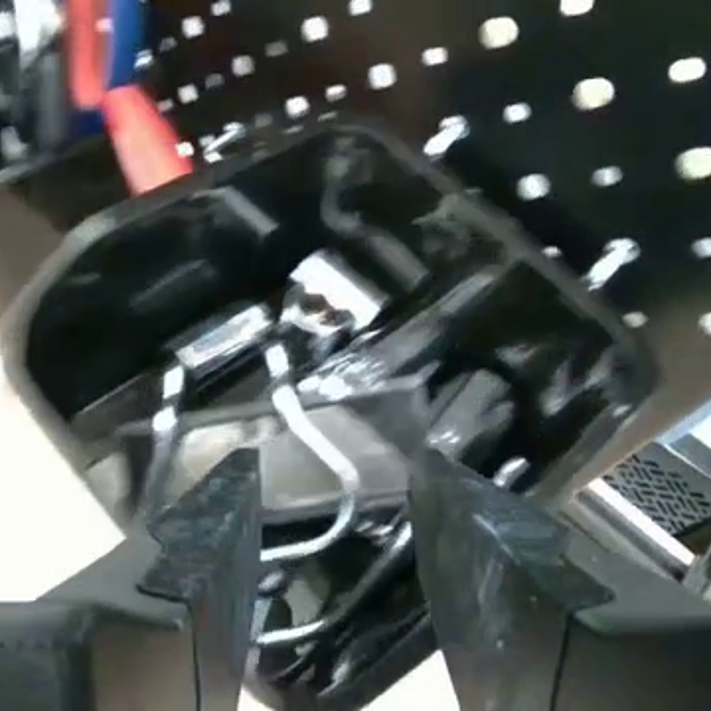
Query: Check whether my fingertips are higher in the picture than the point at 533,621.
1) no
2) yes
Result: 2
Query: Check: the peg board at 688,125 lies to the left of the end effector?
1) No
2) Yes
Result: 1
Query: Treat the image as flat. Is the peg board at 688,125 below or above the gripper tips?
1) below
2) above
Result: 2
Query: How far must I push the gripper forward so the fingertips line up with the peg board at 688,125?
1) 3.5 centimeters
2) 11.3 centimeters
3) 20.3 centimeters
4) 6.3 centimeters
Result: 1
